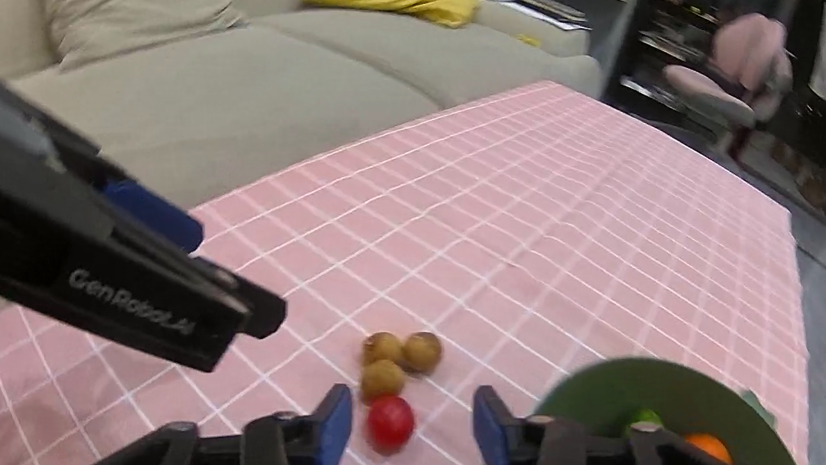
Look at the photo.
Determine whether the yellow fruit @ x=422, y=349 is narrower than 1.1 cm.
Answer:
No
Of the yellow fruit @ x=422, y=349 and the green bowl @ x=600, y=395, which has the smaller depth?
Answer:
green bowl
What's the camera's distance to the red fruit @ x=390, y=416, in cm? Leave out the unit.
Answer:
26.1
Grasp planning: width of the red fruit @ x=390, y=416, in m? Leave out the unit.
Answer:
0.028
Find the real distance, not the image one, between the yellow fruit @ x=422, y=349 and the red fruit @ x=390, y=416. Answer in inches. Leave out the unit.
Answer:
2.2
